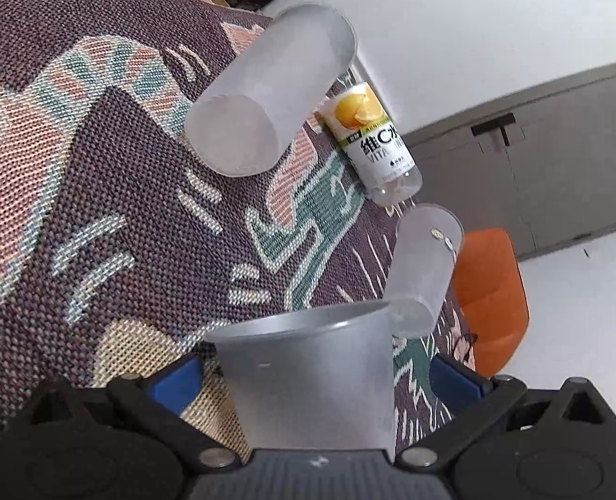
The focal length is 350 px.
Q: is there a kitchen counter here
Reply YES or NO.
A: NO.
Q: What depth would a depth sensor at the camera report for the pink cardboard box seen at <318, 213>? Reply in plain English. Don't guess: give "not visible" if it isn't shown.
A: not visible
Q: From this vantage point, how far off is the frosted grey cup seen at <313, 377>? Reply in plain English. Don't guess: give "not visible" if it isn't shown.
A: Roughly 11.0 cm.
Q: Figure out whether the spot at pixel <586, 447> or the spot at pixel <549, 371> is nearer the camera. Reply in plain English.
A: The spot at pixel <586, 447> is closest.
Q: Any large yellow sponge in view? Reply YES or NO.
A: NO.
